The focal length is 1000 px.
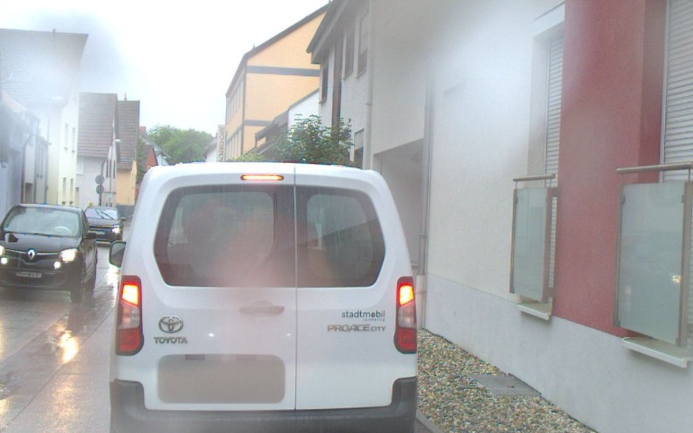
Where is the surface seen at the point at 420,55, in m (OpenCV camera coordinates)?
(1.12, -2.33, 15.31)

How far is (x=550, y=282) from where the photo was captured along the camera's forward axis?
8499mm

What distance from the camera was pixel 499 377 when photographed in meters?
9.62

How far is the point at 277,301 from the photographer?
545 centimetres

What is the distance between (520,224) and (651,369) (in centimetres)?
295

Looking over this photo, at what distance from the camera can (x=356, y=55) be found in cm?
2302

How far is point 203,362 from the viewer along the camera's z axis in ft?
17.7

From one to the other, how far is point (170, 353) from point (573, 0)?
490 centimetres

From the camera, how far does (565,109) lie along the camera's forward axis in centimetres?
900

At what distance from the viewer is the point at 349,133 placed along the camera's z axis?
20890 mm

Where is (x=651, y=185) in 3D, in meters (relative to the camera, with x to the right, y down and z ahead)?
(2.00, -0.19, 6.64)

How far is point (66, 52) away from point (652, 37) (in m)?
53.6

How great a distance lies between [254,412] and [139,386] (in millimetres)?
627

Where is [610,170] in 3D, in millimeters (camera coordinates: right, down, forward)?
(1973, -324, 7537)

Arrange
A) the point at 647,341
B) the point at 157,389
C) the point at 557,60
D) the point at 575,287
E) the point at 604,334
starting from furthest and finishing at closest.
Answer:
the point at 557,60, the point at 575,287, the point at 604,334, the point at 647,341, the point at 157,389

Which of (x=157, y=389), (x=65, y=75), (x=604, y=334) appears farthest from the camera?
(x=65, y=75)

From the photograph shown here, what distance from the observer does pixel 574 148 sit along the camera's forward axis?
27.4ft

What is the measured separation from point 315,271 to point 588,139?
10.9 feet

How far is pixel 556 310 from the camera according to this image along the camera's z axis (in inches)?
343

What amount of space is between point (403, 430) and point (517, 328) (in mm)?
4459

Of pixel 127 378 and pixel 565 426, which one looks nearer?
pixel 127 378

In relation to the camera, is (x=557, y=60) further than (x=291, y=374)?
Yes

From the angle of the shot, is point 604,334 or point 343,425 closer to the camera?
point 343,425
